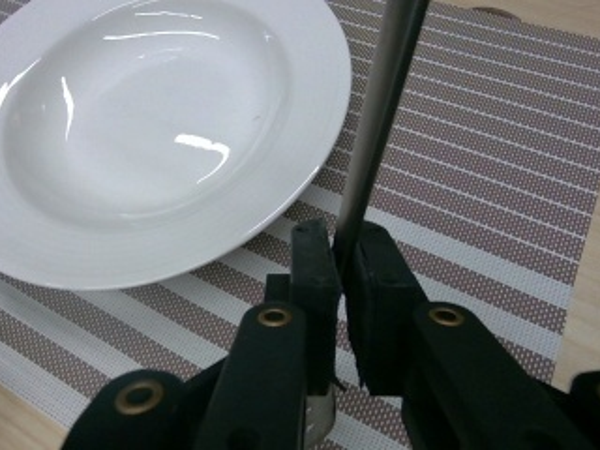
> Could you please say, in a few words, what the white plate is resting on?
On a striped placemat
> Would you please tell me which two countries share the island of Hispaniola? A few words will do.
Haiti and the Dominican Republic
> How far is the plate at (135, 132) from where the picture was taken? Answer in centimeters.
22.5
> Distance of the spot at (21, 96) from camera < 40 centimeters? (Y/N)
Y.
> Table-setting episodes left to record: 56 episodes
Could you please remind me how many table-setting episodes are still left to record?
There are 56 episodes left to record.
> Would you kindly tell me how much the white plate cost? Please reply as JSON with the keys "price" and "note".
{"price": null, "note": "The price can't be told from the photo."}
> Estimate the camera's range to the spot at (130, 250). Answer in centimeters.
17.1
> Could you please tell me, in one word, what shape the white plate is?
Round
